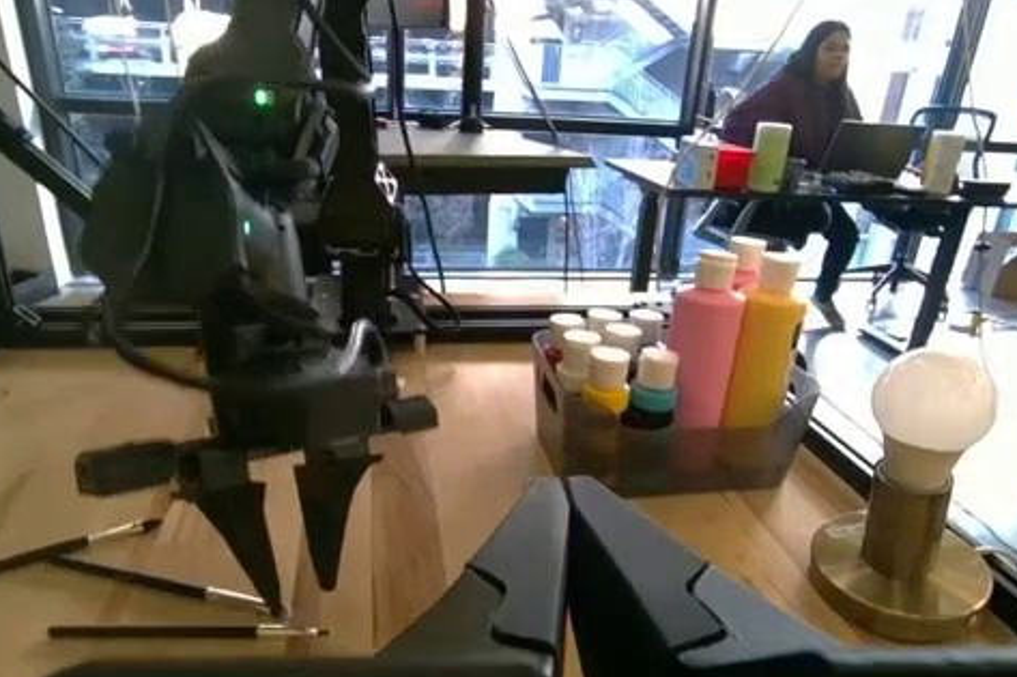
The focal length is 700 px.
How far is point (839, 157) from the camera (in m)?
2.526
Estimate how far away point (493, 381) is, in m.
0.682
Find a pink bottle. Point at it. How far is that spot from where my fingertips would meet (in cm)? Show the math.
Where the fingertips would meet: at (575, 500), depth ≈ 10.9 cm
Pink bottle: at (706, 317), depth ≈ 48.5 cm
Ahead = object depth - fingertip depth = 48.5 - 10.9 = 37.6 cm
Right of the fingertips ≈ 12.7 cm
Down from the fingertips ≈ -6.3 cm
Distance = √(ahead² + right² + down²) = √(37.6² + 12.7² + (-6.3)²) = 40.2 cm
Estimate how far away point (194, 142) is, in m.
0.290
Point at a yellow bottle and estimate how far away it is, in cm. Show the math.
Position in the image: (775, 310)
Opposite edges: (750, 427), (786, 254)
Size in the image = √((786 - 750)² + (427 - 254)²) = 177 px
Real size ≈ 12.8 cm
Distance = focal length × real size / size in the image = 700 × 12.8 / 177 = 50.6 cm
